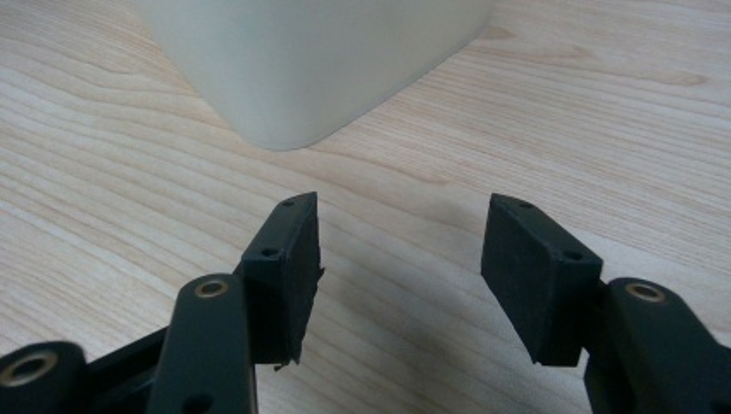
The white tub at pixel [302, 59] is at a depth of 12.1 cm.
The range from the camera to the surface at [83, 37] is 19.9 cm.
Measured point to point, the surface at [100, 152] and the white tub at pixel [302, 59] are 10.3 cm apart.
